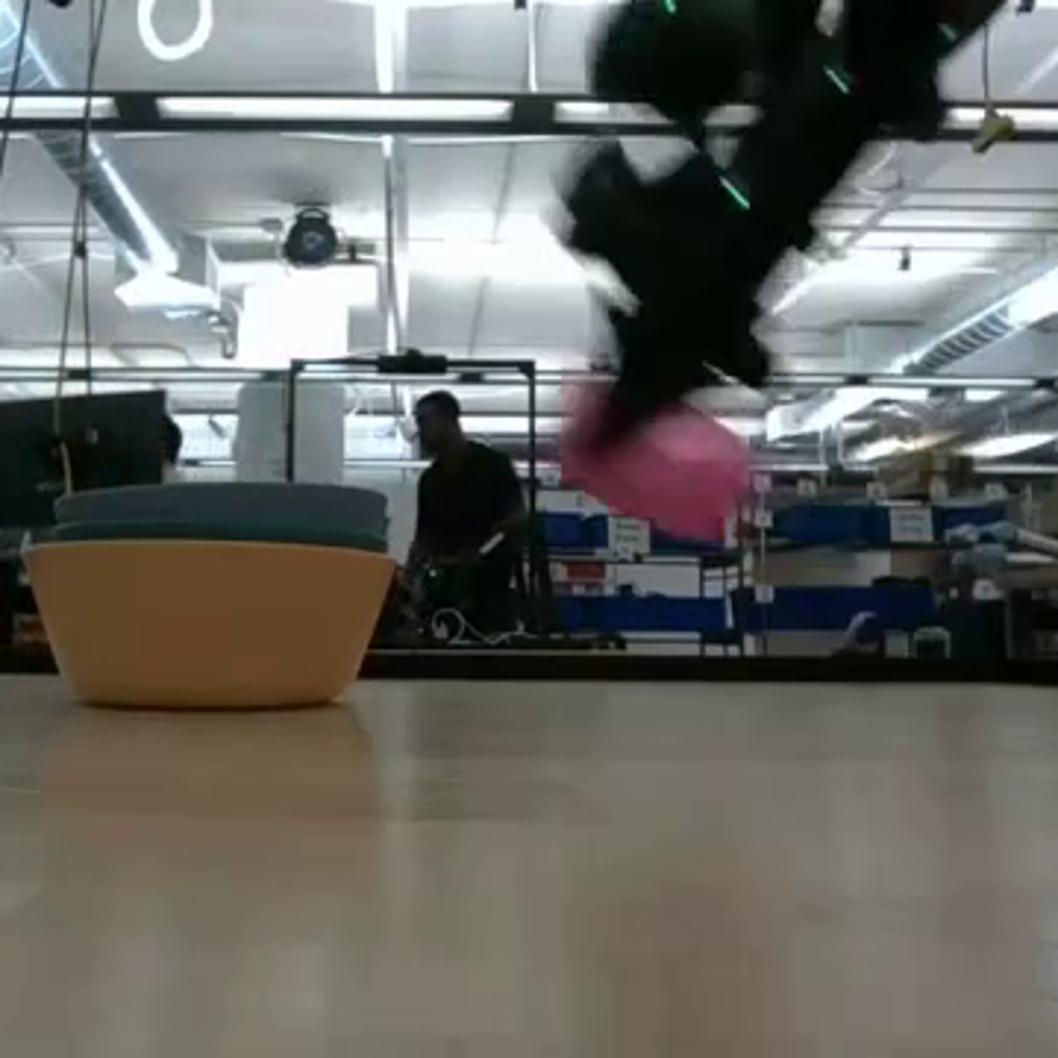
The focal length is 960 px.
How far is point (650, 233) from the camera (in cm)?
37.3
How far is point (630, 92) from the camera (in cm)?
44.9
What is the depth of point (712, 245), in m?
0.43
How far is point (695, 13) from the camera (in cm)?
42.1
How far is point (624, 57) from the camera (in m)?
0.44
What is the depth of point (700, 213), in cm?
43.5
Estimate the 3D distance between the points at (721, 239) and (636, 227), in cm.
6.9
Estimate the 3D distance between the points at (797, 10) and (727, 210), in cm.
9.3
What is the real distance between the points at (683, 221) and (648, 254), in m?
0.08
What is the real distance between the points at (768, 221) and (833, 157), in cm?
3.7
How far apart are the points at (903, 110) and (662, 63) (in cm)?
10.6
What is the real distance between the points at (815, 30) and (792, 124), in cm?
5.5
